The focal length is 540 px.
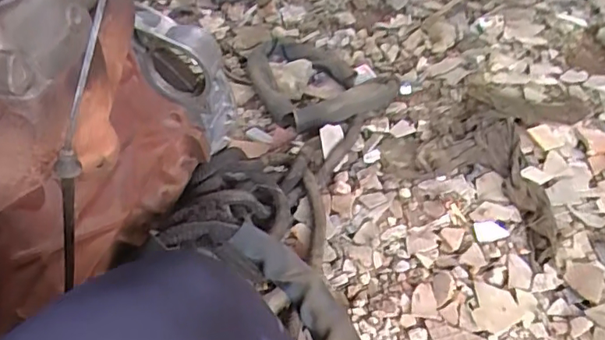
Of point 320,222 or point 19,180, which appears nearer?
point 19,180

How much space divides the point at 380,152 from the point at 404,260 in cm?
26.5

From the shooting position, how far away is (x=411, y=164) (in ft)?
3.498

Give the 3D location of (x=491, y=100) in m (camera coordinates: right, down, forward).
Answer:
(0.407, -0.149, 1.157)

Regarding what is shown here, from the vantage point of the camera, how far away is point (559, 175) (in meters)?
1.007

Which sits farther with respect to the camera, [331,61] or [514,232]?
[331,61]

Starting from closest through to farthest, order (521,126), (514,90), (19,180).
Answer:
(19,180) → (521,126) → (514,90)

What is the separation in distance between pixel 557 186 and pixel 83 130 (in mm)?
832

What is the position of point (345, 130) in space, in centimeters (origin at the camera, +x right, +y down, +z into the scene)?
(8.8, -8.0, 108.8)

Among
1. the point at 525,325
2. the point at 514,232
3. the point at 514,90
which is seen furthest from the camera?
the point at 514,90

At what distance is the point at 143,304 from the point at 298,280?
0.553m

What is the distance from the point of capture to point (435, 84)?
49.61 inches

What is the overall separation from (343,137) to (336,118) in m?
0.079

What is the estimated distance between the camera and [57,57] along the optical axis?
1.373 ft

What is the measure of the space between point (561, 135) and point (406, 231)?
407 mm

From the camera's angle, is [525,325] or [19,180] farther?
[525,325]

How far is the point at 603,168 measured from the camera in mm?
1014

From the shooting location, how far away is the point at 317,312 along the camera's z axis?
783mm

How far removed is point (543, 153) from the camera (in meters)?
1.050

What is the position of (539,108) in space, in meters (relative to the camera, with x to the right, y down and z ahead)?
(0.505, -0.131, 1.146)

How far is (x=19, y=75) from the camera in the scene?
377 millimetres

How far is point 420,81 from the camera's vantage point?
4.182 ft

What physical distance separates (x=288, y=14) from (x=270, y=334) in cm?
140.6
